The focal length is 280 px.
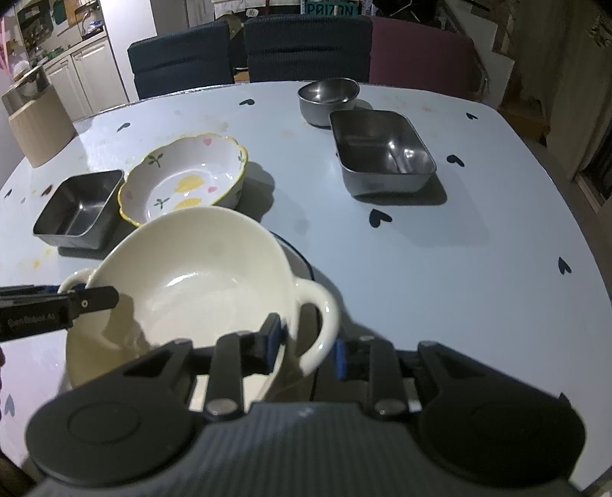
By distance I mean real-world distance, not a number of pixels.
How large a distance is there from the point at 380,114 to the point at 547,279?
288 millimetres

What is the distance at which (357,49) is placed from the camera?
674 millimetres

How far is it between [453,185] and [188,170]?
0.322m

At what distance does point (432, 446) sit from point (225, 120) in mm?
464

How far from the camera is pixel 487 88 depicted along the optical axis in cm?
155.8

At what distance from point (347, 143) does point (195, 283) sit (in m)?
0.265

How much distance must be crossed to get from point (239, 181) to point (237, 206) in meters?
0.040

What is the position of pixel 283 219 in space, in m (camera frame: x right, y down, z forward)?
(-0.022, -0.040, 0.280)

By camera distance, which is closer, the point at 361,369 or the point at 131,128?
the point at 361,369

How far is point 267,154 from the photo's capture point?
34.1cm

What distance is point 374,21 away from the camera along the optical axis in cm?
118.9

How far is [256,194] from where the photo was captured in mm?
301

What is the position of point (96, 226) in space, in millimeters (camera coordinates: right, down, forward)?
(-224, -37, 243)

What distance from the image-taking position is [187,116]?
41.8cm

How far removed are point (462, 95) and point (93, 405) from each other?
7.341 ft

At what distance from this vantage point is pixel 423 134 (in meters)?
0.370

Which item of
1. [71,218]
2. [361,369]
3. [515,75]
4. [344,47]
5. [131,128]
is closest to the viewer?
[361,369]

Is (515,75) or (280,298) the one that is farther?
(515,75)

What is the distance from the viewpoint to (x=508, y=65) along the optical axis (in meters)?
1.337

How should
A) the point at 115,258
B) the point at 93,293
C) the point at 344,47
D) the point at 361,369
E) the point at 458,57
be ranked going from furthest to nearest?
the point at 458,57 > the point at 344,47 > the point at 115,258 > the point at 93,293 > the point at 361,369

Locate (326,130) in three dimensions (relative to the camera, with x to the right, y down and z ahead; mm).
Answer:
(28, -183, 370)

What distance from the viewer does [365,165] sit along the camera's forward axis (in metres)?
0.326
